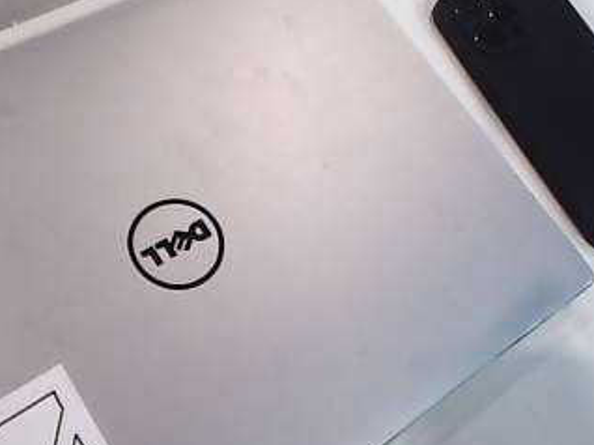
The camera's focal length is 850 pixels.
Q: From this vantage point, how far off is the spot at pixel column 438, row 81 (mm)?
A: About 422 mm from the camera.
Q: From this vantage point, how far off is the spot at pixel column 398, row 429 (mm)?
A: About 349 mm from the camera.
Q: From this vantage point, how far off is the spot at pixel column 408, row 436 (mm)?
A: About 366 mm from the camera.
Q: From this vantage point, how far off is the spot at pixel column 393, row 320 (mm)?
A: About 366 mm from the camera.
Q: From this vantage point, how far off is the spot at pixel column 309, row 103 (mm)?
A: About 397 mm from the camera.
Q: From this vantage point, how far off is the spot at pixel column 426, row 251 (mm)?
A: About 383 mm from the camera.
